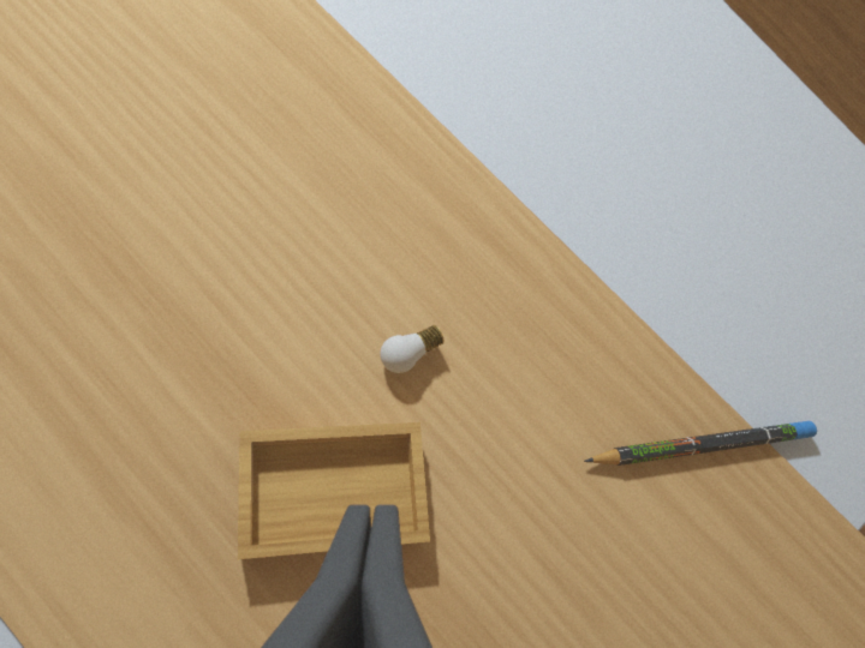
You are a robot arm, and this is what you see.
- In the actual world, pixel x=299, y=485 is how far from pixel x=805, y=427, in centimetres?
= 29
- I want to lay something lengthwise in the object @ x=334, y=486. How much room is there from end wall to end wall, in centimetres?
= 7
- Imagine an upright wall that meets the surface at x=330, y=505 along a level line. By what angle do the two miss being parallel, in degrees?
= 90
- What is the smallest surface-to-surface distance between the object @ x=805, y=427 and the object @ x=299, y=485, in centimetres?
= 9
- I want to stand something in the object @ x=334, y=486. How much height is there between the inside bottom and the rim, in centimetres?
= 1
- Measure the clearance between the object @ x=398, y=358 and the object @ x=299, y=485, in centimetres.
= 3
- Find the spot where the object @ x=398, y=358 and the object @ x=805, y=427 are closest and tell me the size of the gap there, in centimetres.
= 10
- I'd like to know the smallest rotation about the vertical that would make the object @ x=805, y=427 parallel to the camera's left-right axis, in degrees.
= 9
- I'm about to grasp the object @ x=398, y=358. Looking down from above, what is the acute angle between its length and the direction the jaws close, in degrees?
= 31
